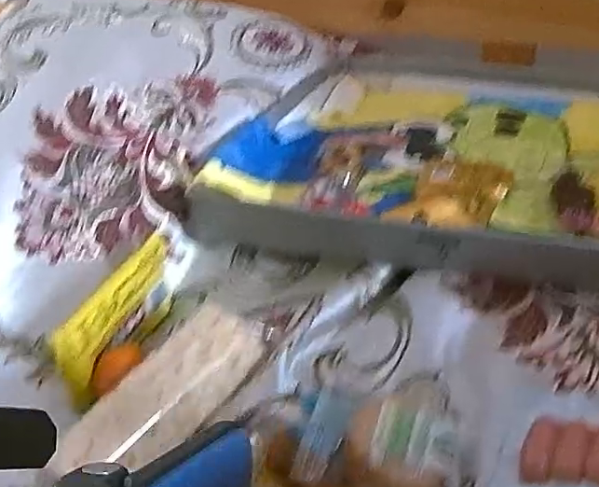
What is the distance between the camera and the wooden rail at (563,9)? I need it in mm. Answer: The wooden rail at (563,9) sits about 537 mm away.
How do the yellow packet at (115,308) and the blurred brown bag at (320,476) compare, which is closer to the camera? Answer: The blurred brown bag is nearer the lens.
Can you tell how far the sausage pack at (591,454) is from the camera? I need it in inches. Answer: The camera is 10.9 in from the sausage pack at (591,454).
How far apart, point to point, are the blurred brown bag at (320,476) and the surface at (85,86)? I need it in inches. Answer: 14.4 in or so.
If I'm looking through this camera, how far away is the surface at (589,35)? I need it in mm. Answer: I'd say 535 mm.
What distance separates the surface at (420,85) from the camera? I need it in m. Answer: 0.590 m or so.
